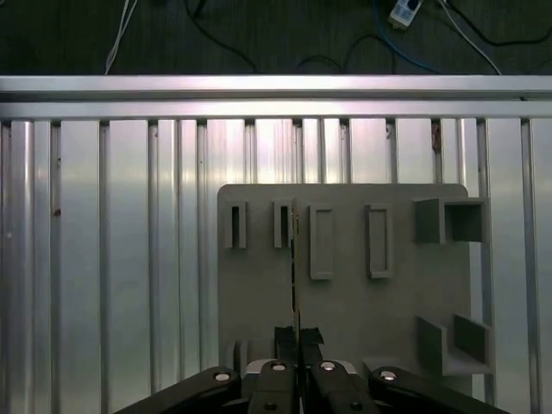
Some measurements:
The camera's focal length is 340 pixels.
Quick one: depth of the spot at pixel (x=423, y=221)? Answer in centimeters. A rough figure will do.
27 cm
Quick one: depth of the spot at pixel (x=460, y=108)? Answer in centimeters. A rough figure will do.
29 cm
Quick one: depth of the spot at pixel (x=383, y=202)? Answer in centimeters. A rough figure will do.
28 cm
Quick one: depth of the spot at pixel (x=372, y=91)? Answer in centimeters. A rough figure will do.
29 cm
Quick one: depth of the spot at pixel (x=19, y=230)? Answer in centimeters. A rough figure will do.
28 cm
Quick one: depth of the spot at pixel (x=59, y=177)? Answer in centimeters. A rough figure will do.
28 cm
